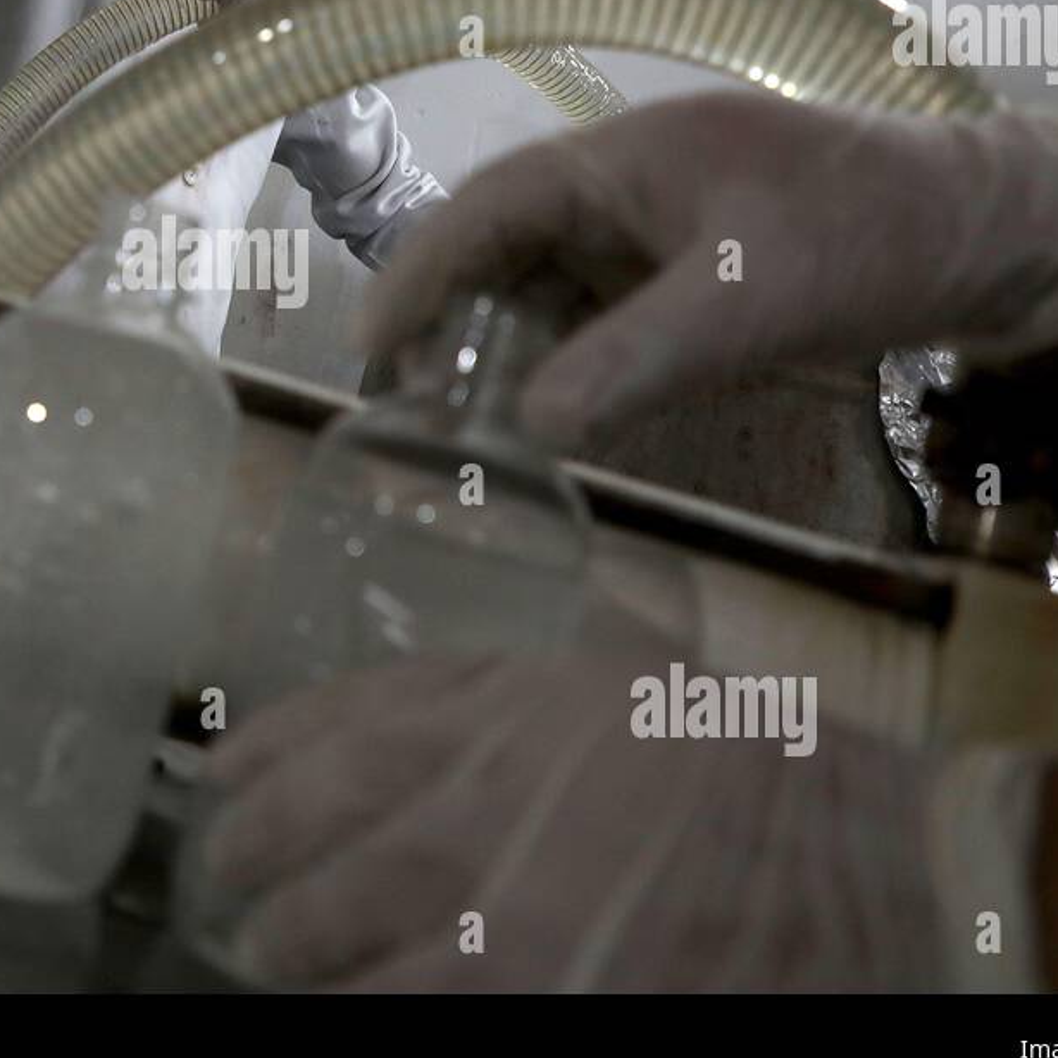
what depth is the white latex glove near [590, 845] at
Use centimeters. About 51.3cm.
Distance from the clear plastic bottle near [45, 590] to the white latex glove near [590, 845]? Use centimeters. roughly 16.9cm
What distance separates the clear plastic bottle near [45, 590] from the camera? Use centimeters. About 60.9cm.
